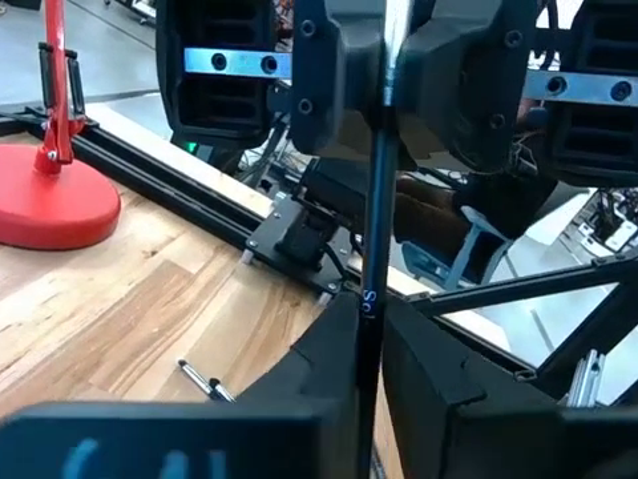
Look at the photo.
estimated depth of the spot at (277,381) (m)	0.06
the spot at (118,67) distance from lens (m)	3.54
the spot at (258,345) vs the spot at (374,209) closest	spot at (374,209)
